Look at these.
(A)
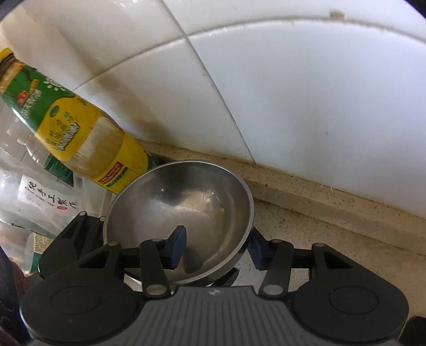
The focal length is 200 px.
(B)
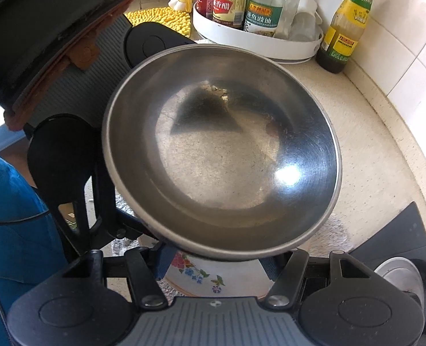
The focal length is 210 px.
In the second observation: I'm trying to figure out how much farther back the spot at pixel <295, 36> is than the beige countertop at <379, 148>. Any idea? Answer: 61 millimetres
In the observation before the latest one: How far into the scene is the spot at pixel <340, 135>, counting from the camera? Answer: 86 millimetres
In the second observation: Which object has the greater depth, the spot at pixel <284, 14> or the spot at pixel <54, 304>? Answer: the spot at pixel <284, 14>
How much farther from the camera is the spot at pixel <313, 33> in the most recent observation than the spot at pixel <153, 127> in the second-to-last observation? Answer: 157 millimetres
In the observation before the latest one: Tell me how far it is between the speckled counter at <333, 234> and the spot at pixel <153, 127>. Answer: 210 millimetres
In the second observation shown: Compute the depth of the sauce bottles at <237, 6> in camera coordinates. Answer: 306 millimetres
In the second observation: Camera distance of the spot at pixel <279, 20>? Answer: 311 millimetres
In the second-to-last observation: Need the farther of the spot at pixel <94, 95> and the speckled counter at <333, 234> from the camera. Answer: the spot at pixel <94, 95>
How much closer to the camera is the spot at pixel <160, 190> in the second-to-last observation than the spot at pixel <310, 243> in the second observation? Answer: 38 millimetres
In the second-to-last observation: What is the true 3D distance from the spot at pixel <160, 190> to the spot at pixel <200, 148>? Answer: 58 millimetres
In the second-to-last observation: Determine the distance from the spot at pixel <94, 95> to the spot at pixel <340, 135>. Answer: 255 millimetres
